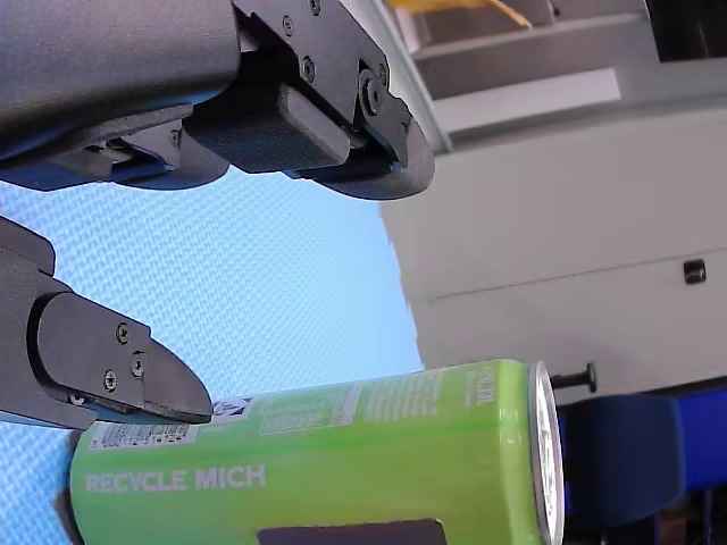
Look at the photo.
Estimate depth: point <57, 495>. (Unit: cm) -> It's 21.9 centimeters away.
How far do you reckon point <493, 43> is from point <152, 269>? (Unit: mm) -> Roughly 2320 millimeters in a straight line.
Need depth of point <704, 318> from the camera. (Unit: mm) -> Looks like 2273 millimeters.
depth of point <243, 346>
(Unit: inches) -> Estimated at 14.1 inches.
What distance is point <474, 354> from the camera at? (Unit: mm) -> Its depth is about 2528 millimeters.
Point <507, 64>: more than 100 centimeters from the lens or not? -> Yes
